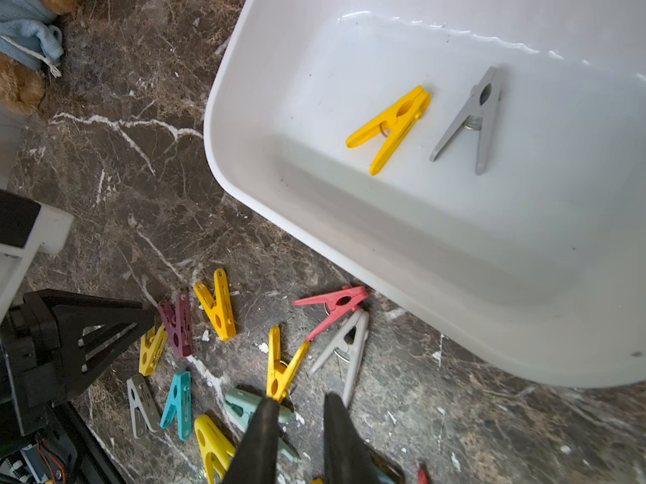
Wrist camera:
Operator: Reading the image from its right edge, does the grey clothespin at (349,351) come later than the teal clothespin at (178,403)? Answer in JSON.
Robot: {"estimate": "no"}
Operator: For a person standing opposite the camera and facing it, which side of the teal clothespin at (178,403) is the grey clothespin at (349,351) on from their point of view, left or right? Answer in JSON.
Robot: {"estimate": "left"}
